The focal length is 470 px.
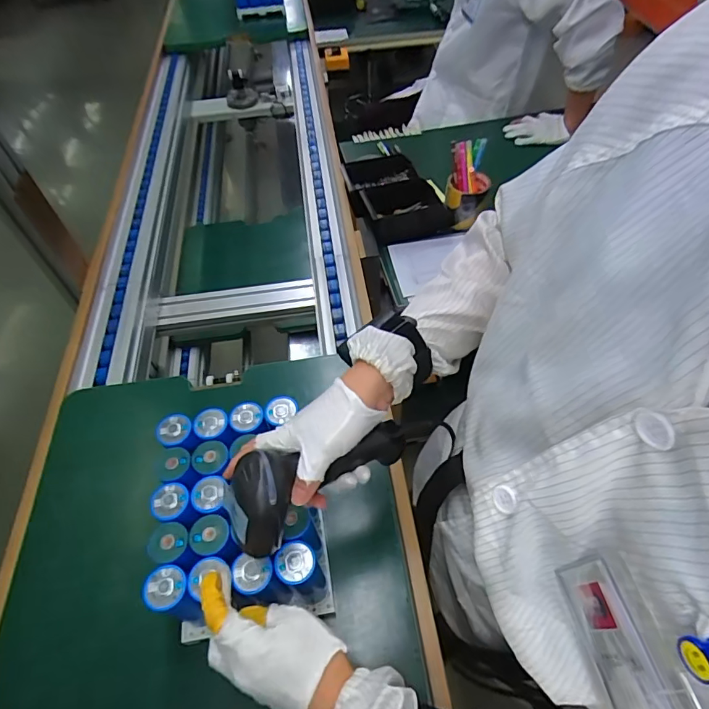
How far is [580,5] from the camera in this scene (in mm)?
791

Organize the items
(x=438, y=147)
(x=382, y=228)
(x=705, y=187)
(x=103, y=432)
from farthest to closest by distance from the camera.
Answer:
(x=438, y=147)
(x=382, y=228)
(x=103, y=432)
(x=705, y=187)

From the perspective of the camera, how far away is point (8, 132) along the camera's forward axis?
5.702 feet

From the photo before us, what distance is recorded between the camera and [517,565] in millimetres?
310

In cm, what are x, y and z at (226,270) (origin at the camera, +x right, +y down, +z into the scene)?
(-30.7, -20.3, 112.6)

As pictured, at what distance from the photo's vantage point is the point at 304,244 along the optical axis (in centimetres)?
116.5

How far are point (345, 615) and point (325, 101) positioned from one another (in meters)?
0.919

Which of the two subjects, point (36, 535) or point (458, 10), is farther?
point (458, 10)

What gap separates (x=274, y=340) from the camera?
112.5 centimetres

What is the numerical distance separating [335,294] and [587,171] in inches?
21.22

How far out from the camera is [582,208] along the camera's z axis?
29.8 cm

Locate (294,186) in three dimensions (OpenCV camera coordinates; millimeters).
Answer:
(-156, -435, 1213)

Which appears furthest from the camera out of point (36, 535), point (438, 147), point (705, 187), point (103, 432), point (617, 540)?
point (438, 147)

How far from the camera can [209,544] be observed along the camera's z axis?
0.448 m

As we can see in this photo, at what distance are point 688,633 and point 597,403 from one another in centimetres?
10.8

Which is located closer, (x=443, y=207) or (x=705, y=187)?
(x=705, y=187)

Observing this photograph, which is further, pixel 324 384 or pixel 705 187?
pixel 324 384

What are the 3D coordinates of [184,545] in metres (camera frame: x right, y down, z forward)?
(-0.163, 0.183, 0.449)

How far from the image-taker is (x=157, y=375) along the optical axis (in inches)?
42.02

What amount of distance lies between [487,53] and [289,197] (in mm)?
569

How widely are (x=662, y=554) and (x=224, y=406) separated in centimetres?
58.8

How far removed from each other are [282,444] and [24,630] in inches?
16.70

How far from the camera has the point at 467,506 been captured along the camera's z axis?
0.420m
